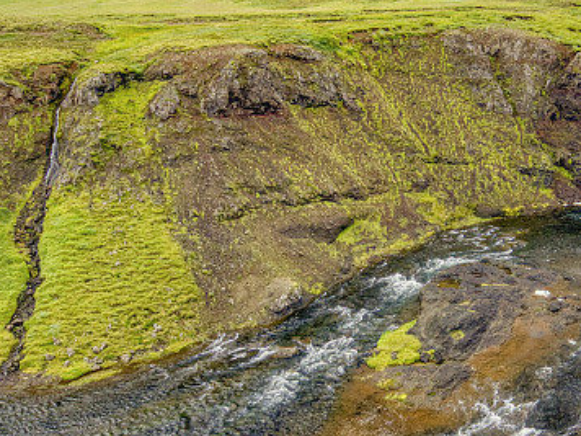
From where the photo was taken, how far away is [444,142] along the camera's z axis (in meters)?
57.9

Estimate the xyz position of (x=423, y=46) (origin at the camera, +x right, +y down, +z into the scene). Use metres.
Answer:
(16.80, -21.39, 67.45)

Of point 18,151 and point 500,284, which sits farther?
point 18,151

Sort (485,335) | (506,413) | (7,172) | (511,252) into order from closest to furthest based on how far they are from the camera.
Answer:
(506,413) < (485,335) < (511,252) < (7,172)

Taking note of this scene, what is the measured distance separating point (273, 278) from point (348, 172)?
15982mm

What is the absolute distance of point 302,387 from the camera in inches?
1198

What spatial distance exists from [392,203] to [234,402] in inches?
1057

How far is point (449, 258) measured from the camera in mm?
43079

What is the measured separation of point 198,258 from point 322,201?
12421 mm

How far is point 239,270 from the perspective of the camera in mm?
42354

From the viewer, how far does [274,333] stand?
36.8 meters

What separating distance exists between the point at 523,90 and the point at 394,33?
18077 mm

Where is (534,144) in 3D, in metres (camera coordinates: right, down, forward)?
(26.90, -8.13, 57.37)

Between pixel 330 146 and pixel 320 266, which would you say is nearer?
pixel 320 266

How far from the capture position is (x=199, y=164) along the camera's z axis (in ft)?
166

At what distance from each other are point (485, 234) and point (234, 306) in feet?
74.9

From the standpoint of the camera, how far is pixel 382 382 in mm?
29371

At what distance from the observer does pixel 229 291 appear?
40.8 metres

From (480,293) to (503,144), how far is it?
91.8 ft

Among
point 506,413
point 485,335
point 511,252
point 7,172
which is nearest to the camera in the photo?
point 506,413

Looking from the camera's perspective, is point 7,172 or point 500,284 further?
point 7,172

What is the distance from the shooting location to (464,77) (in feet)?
210

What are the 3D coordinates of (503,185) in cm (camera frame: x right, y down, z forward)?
(2181, -336, 5378)
